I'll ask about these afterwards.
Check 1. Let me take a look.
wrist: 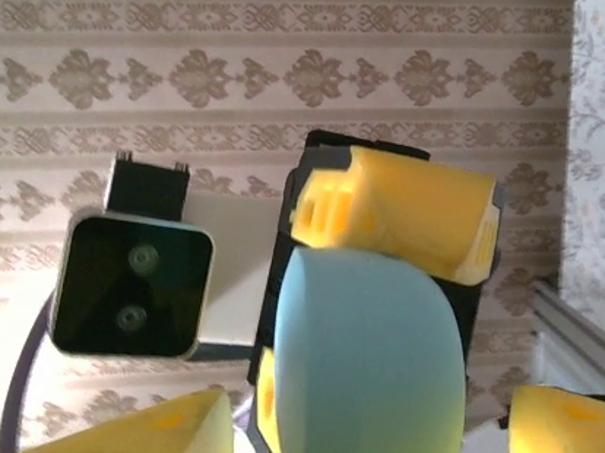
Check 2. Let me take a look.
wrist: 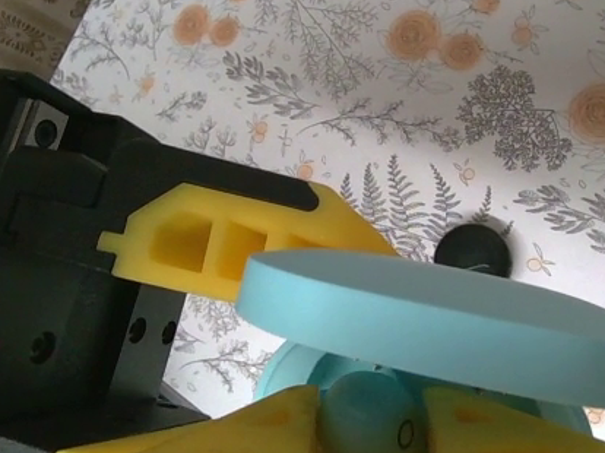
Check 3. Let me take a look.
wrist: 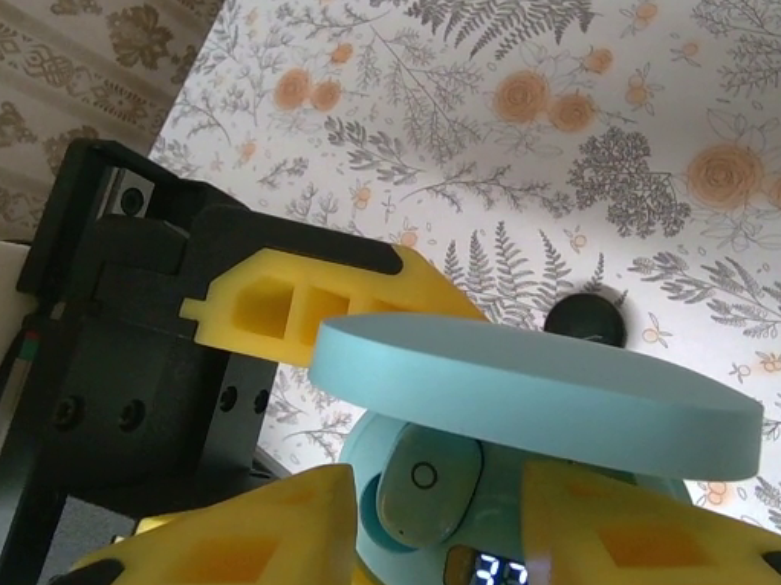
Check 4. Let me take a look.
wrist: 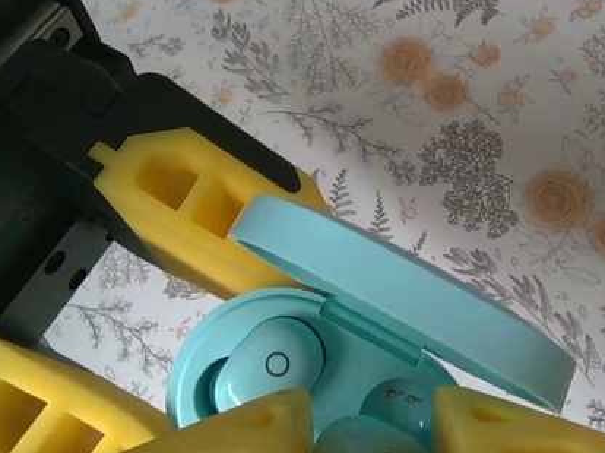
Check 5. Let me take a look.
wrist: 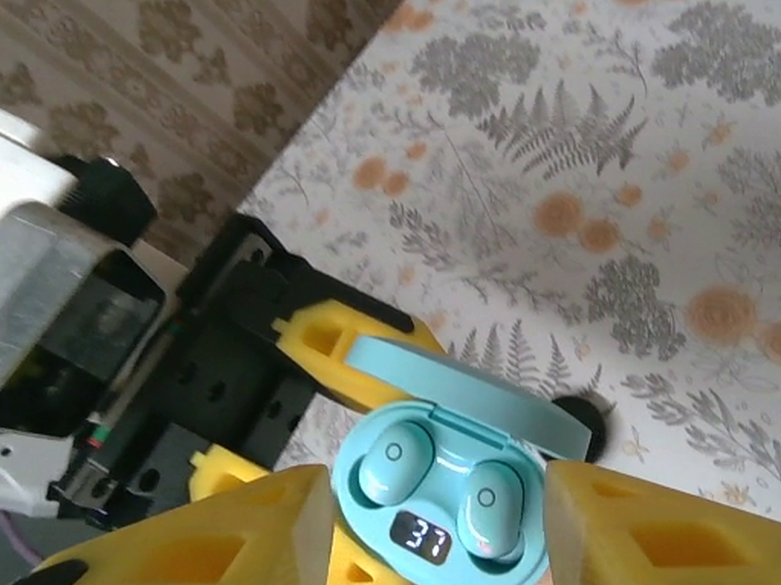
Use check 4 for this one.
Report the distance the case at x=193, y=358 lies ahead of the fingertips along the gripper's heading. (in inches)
0.4 inches
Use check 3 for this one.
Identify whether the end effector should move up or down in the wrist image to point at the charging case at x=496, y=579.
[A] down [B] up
[A] down
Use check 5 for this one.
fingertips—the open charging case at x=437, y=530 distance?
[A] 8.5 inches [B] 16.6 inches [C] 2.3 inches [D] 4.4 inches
[C] 2.3 inches
